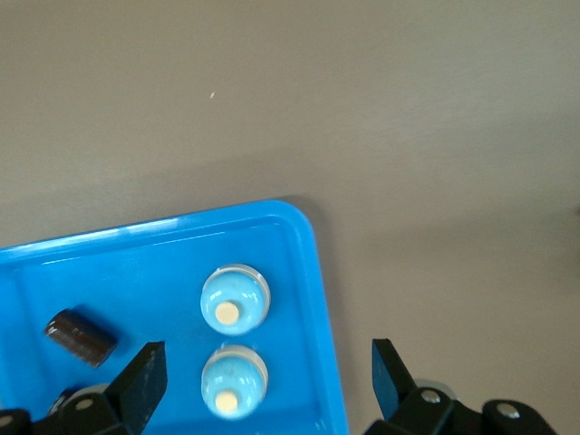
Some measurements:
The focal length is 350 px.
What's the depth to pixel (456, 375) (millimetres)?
344 mm or so.

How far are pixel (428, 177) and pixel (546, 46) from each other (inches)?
The distance is about 5.7 in.

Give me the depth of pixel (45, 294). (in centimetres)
Maybe 35.3 cm.

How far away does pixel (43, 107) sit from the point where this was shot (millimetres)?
330 mm or so.

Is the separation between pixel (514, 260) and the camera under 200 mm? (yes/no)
no

